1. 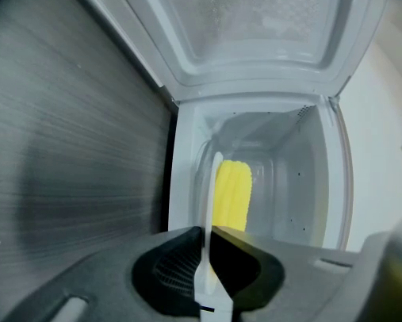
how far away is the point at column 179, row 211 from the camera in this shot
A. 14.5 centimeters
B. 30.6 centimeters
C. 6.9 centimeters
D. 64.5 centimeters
A
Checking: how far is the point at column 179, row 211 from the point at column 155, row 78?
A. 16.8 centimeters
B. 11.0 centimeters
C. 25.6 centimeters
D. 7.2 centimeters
A
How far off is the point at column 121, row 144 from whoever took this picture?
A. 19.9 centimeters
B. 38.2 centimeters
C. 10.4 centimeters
C
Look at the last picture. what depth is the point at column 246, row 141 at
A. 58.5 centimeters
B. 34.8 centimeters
B
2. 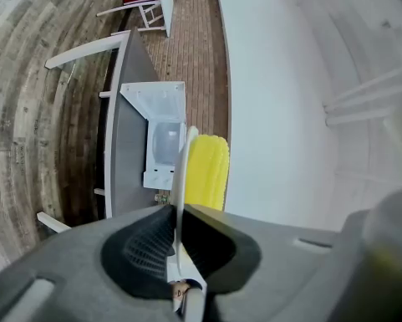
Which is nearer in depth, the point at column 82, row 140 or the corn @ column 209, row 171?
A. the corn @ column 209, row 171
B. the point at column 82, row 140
A
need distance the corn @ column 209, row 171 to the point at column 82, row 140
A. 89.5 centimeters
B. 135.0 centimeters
B
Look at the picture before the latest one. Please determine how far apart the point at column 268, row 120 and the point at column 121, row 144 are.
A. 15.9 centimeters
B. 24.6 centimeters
B
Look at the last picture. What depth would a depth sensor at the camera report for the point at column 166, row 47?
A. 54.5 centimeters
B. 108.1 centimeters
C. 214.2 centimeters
B
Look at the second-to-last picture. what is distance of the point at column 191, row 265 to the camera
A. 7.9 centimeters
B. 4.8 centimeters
A
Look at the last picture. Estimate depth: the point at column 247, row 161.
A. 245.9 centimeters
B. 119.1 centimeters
B
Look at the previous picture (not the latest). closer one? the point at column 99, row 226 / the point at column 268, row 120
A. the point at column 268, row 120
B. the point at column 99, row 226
B
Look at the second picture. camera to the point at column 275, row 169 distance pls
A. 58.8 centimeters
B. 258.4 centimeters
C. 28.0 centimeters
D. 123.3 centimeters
D
